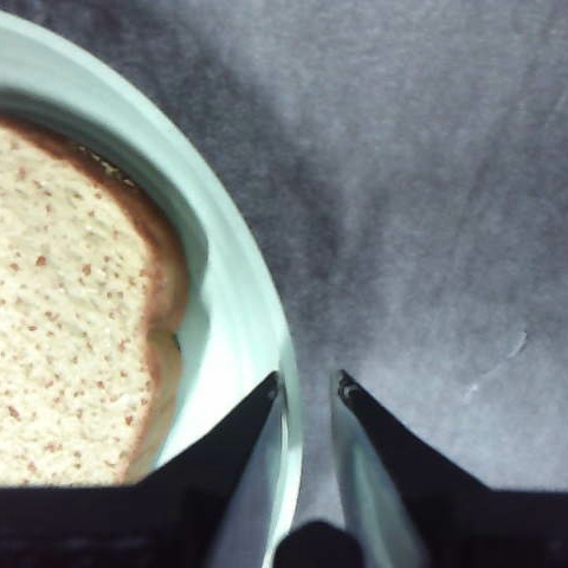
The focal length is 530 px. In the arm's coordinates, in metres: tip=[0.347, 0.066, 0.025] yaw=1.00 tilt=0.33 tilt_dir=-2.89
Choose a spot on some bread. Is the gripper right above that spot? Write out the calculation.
Bread: pixel (53, 277)
Spot straight below the gripper: (320, 368)
Offset right in the image ≈ -0.065 m
Offset up in the image ≈ 0.026 m
Image right, in the arm's axes = (cos(yaw), sin(yaw)) = (cos(1.00), sin(1.00)) = (0.540, 0.841)
Image up, in the arm's axes = (-sin(yaw), cos(yaw)) = (-0.841, 0.540)
Move = offset right * image right + offset up * image up = -0.065 * (0.540, 0.841) + 0.026 * (-0.841, 0.540) = (-0.057, -0.041) m
New position = tip + move = (0.347, 0.066) + (-0.057, -0.041) = (0.290, 0.025) m
Distance to move = sqrt((-0.057)^2 + (-0.041)^2) = 0.070 m
Lined up (within 0.02 m)? 0.070 >= 0.02, so no
